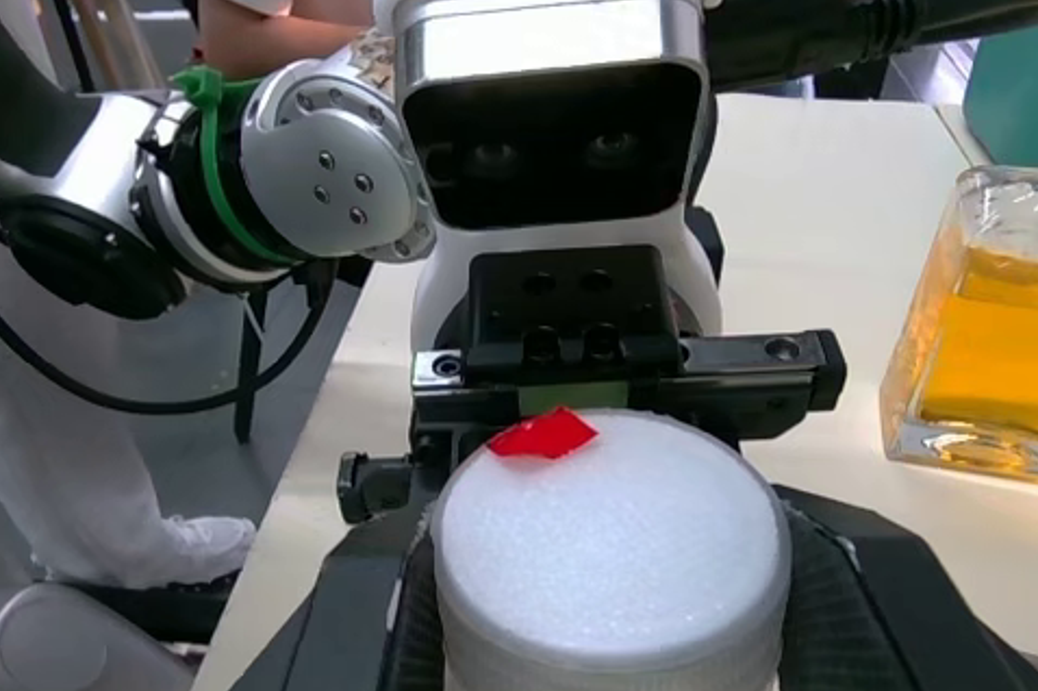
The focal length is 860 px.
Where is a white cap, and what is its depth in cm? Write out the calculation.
Location: (615, 574)
Edge pixels: (444, 625), (784, 600)
Size in pixels = sqrt((784 - 444)^2 + (625 - 600)^2) = 341 px
Real size: about 3.3 cm
Depth = focal length * real size / size in pixels = 860 * 3.3 / 341 = 8.3 cm
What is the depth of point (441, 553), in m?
0.09
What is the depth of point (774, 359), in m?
0.15
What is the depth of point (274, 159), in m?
0.25
